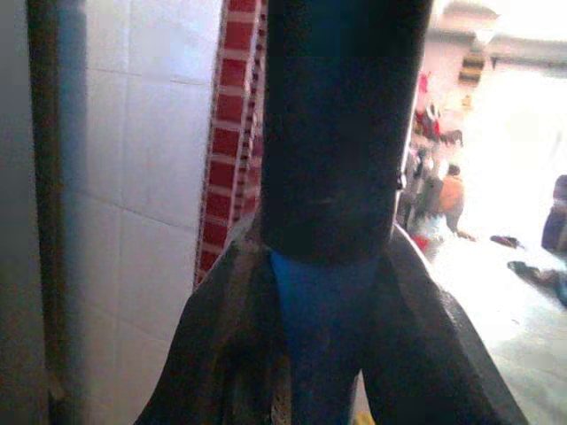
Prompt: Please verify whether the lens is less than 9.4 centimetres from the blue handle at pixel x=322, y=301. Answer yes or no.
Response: Yes.

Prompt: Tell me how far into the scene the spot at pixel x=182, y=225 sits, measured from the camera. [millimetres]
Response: I'd estimate 626 millimetres.

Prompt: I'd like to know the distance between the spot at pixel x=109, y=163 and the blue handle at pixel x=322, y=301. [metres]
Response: About 0.702 metres.

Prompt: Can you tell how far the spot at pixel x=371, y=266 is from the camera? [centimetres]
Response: About 6.6 centimetres.

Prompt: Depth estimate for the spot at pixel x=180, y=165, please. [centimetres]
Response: 60.4 centimetres, roughly.

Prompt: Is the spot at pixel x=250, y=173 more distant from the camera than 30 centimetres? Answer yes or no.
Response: Yes.

